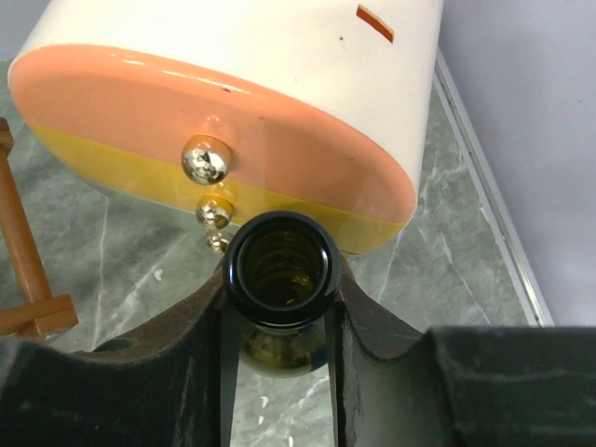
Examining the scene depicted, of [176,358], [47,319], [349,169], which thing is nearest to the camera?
[176,358]

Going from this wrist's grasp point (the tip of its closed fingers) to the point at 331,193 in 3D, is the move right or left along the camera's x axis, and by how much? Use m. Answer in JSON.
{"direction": "right", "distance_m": 0.021}

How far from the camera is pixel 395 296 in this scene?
395 mm

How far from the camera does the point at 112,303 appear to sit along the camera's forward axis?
361 millimetres

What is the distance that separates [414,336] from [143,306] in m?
0.332

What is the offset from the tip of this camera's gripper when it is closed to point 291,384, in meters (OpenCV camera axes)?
(-0.002, 0.126, 0.212)

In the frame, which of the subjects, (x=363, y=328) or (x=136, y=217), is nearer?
(x=363, y=328)

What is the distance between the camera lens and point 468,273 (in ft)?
1.349

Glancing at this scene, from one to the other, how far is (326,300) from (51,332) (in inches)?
6.46

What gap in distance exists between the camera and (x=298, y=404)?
0.359 meters

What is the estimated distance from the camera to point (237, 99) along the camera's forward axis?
0.150m

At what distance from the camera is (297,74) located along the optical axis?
0.153 metres

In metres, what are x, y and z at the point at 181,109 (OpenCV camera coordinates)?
(-0.047, -0.046, 0.164)

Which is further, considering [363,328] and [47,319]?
[47,319]

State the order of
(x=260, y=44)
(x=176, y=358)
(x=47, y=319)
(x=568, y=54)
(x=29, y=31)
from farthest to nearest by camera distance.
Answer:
(x=29, y=31), (x=568, y=54), (x=47, y=319), (x=260, y=44), (x=176, y=358)

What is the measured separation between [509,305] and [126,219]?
389mm

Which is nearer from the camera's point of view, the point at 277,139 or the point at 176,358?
the point at 176,358

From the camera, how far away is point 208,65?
0.478 feet

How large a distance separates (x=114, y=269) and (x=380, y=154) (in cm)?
29.2

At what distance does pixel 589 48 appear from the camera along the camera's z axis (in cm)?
33.6

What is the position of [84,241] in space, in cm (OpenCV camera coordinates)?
(-19.7, 1.7, 37.2)

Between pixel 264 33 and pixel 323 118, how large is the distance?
40 mm

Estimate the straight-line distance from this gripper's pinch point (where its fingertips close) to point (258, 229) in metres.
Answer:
0.038

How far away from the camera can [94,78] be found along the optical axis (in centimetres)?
16.0

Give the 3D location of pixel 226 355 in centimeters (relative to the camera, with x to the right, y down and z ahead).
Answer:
(-2.0, 3.6, 11.2)

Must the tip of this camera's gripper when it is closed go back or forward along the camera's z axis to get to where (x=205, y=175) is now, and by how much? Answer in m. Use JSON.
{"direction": "forward", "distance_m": 0.032}

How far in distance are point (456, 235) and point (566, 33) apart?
0.680ft
